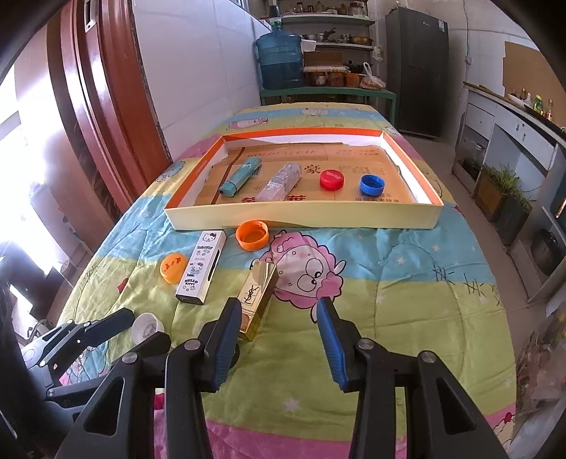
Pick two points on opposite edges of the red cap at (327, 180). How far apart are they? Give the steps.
True size: about 2.9 cm
Opposite edges: (319, 180), (343, 180)
Size in pixels = 343 - 319 = 24 px
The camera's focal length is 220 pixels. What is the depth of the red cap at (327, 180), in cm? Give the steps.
Depth = focal length * true size / size in pixels = 220 * 2.9 / 24 = 26.6 cm
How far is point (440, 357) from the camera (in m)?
0.111
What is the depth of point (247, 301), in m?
0.148
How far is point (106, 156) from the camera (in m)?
0.286
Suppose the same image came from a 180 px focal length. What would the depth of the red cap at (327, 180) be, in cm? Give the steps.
Depth = focal length * true size / size in pixels = 180 * 2.9 / 24 = 21.8 cm
